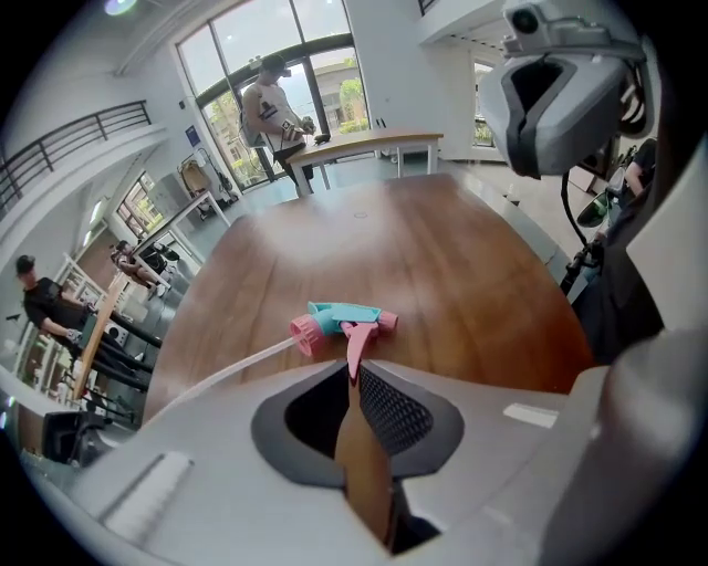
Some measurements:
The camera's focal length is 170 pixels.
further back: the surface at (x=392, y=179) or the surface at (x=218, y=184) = The surface at (x=218, y=184)
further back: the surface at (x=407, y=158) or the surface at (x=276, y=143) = The surface at (x=407, y=158)
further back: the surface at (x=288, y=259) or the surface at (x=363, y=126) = The surface at (x=363, y=126)
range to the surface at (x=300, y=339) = 14.0 cm
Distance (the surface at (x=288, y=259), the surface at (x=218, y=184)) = 446.9 cm
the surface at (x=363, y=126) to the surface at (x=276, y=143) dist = 282.1 cm
